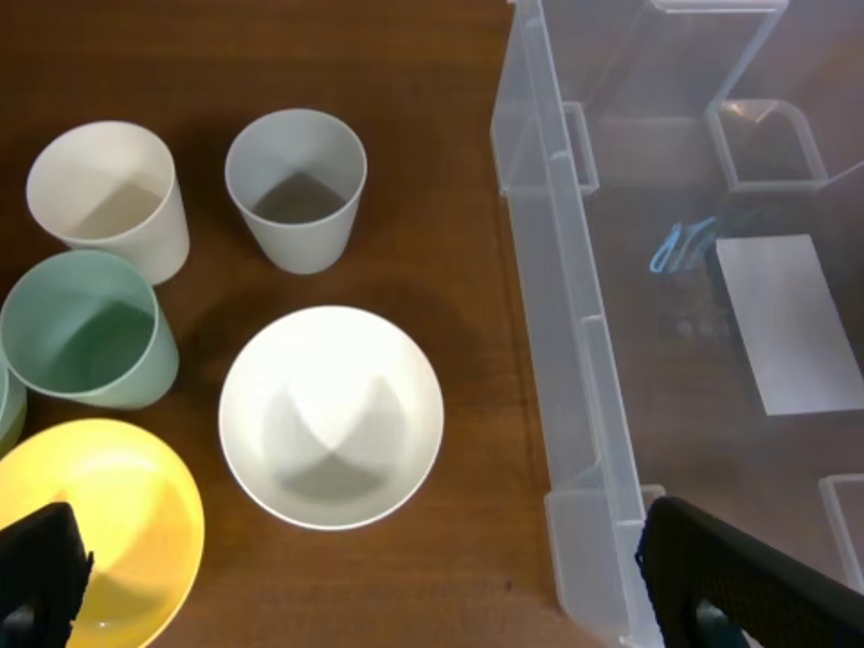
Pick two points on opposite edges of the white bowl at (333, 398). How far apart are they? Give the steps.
Physical span ≈ 12.1 cm
Edges: (252, 339), (410, 497)
Span in pixels = √((410 - 252)² + (497 - 339)²) = 223 px
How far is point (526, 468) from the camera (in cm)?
35.2
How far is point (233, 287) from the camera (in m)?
0.385
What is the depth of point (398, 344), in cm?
33.6
